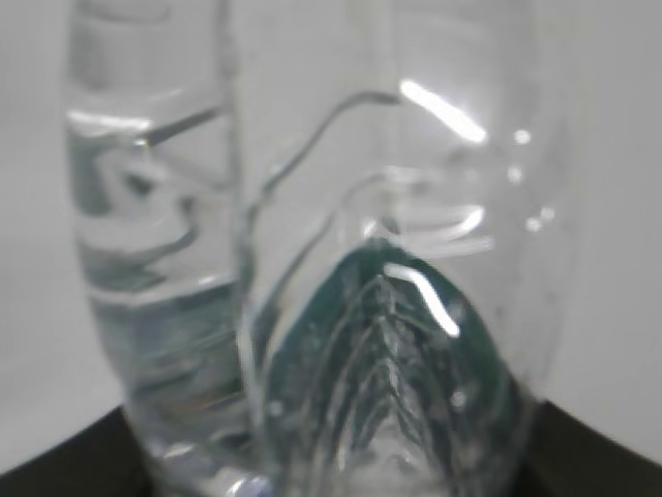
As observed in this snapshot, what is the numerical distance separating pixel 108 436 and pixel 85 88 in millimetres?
249

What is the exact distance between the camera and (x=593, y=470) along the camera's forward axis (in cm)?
6.3

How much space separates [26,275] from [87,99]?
97mm

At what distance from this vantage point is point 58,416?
27.3cm

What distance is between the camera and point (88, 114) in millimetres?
276

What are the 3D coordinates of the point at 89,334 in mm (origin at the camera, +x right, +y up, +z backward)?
(-138, -60, -290)

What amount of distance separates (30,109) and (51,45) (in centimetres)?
3.6

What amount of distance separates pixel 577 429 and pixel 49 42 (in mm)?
281

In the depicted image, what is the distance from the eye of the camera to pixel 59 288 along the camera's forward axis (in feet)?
0.87

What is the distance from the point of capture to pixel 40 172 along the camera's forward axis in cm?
25.4

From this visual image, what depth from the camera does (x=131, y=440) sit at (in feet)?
0.23

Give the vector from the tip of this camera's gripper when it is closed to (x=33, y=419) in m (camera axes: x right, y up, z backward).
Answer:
(-0.149, -0.070, -0.136)

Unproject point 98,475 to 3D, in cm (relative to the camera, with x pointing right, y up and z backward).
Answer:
(-2.8, -3.0, -6.2)

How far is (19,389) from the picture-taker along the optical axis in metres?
0.25

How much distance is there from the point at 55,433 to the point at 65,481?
0.25 metres

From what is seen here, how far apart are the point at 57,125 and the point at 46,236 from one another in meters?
0.06

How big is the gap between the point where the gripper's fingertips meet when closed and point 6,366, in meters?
0.20

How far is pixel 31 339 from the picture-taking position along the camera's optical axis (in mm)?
254

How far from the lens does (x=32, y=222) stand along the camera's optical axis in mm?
250

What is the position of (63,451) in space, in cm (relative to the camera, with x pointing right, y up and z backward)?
(-3.6, -2.9, -6.8)
